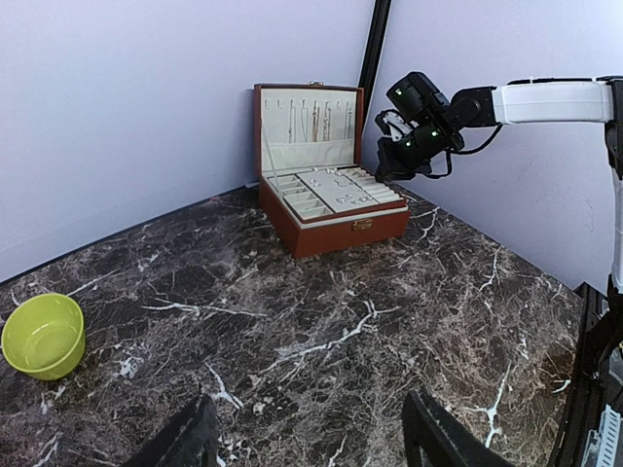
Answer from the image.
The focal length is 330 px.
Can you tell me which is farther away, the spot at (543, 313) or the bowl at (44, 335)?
the spot at (543, 313)
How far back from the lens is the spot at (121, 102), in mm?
around 428 millimetres
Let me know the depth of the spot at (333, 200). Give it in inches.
around 22.1 inches
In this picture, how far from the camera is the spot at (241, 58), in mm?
around 542 millimetres
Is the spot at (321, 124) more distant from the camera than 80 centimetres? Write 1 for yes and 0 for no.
0
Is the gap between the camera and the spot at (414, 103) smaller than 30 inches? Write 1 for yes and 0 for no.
1
